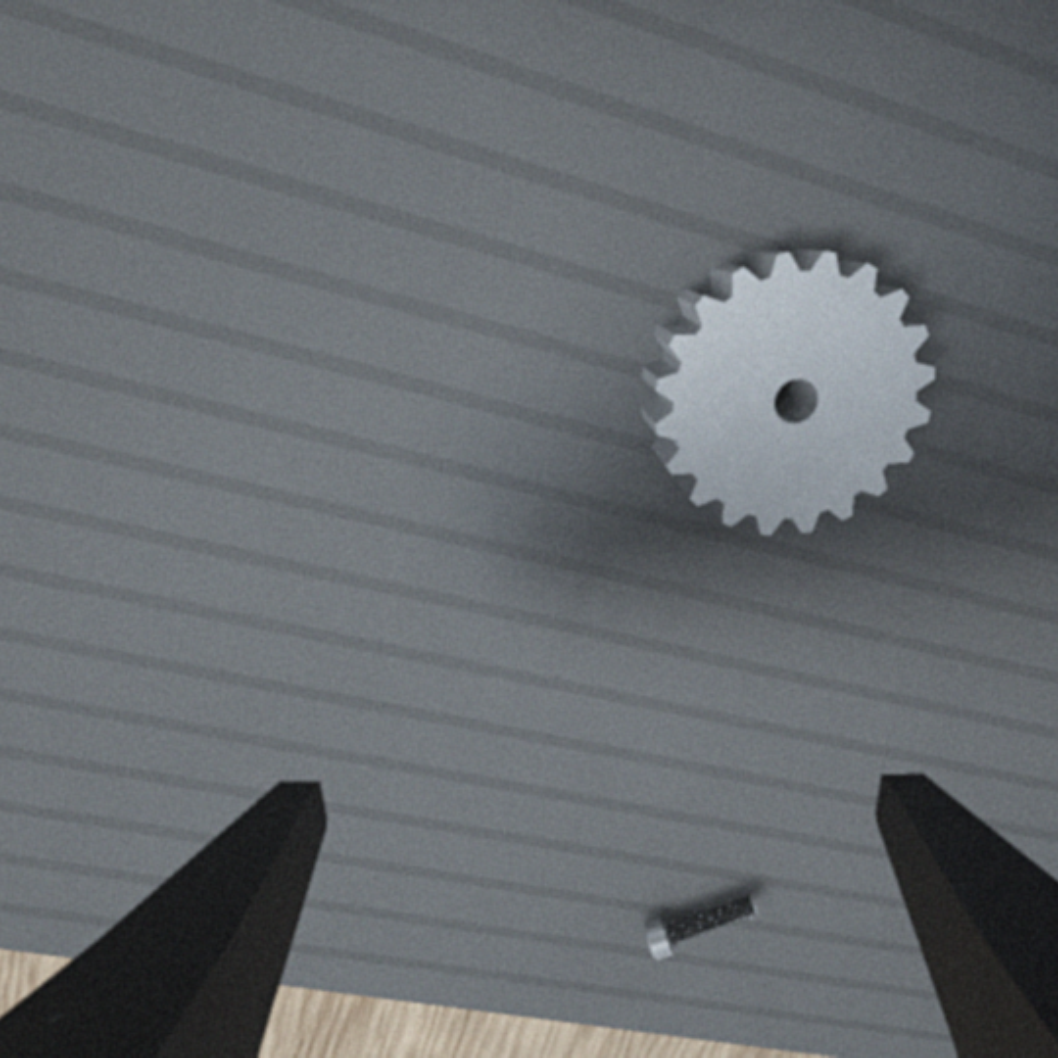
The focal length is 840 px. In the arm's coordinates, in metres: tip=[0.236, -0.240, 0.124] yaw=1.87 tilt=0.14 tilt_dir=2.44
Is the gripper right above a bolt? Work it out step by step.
Bolt: pixel (694, 925)
Where the gripper would land: (558, 598)
Error right in the picture ≈ 0.030 m
Error up in the picture ≈ -0.089 m
Picture right, in the arm's axes = (cos(yaw), sin(yaw)) = (cos(1.87), sin(1.87)) = (-0.295, 0.956)
Picture up, in the arm's axes = (-sin(yaw), cos(yaw)) = (-0.956, -0.295)
Move = error right × picture right + error up × picture up = 0.030 × (-0.295, 0.956) + (-0.089) × (-0.956, -0.295) = (0.076, 0.055) m
Goal = tip + move = (0.236, -0.240) + (0.076, 0.055) = (0.312, -0.185) m
Distance to move = √(0.076² + 0.055²) = 0.094 m
Lined up (within 0.02 m)? 0.094 ≥ 0.02, so no
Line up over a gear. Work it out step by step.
Gear: pixel (817, 412)
Where the gripper would land: (558, 598)
Error right in the picture ≈ 0.048 m
Error up in the picture ≈ 0.042 m
Picture right, in the arm's axes = (cos(yaw), sin(yaw)) = (cos(1.87), sin(1.87)) = (-0.295, 0.956)
Picture up, in the arm's axes = (-sin(yaw), cos(yaw)) = (-0.956, -0.295)
Move = error right × picture right + error up × picture up = 0.048 × (-0.295, 0.956) + 0.042 × (-0.956, -0.295) = (-0.054, 0.033) m
Goal = tip + move = (0.236, -0.240) + (-0.054, 0.033) = (0.182, -0.207) m
Distance to move = √((-0.054)² + 0.033²) = 0.063 m
Lined up before the move (within 0.02 m)? 0.063 ≥ 0.02, so no
